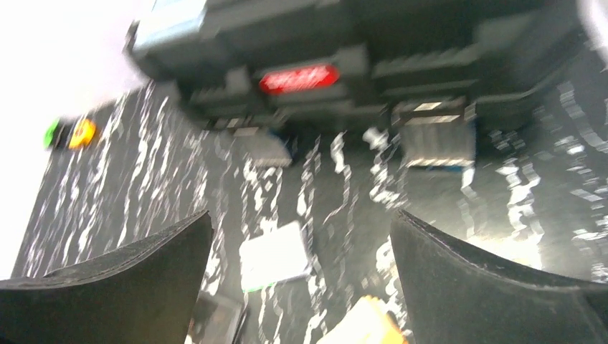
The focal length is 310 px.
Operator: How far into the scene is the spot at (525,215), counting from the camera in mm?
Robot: 292 mm
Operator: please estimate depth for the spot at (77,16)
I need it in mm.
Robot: 552 mm
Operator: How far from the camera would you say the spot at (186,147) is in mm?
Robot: 566 mm
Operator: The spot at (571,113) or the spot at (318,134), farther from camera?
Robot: the spot at (318,134)
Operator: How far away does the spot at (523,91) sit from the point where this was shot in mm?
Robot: 224 mm
